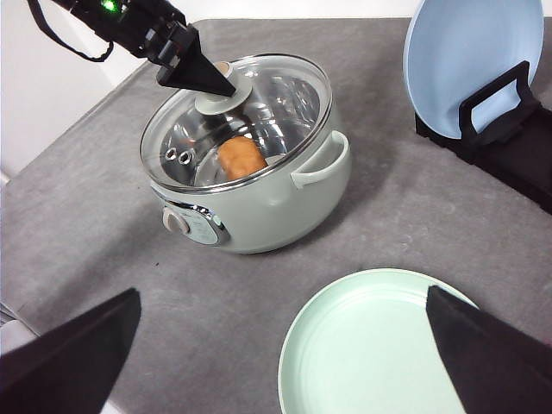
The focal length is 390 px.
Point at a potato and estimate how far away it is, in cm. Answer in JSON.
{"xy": [242, 156], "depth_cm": 47.3}
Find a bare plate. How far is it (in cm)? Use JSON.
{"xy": [379, 354], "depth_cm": 37.2}
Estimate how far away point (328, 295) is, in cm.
40.8
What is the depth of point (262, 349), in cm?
41.5
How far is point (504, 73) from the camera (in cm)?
46.0
